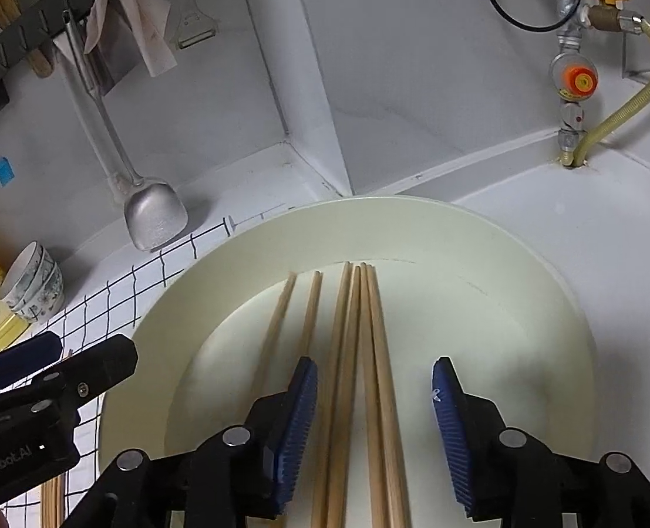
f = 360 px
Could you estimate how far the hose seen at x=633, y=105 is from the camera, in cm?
23 cm

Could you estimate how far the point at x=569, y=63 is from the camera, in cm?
26 cm

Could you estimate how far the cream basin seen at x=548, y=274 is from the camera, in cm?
17 cm

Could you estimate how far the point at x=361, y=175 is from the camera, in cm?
34 cm

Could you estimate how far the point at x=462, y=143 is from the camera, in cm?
35 cm

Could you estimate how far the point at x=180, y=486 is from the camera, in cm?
7 cm

